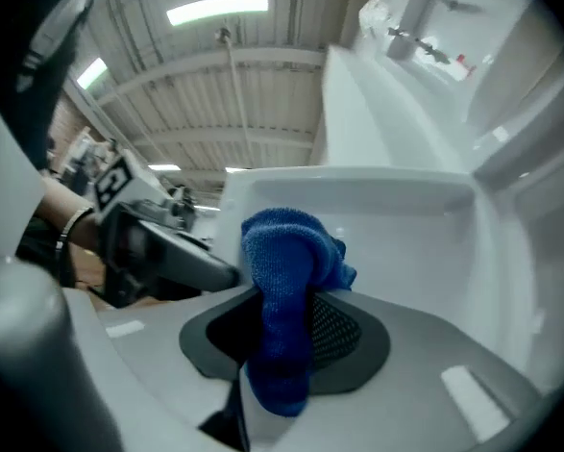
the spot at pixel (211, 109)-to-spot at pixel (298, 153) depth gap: 95.1 centimeters
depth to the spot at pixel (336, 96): 76.7 centimeters
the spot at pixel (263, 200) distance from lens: 15.0 centimeters
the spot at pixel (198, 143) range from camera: 317.1 centimeters
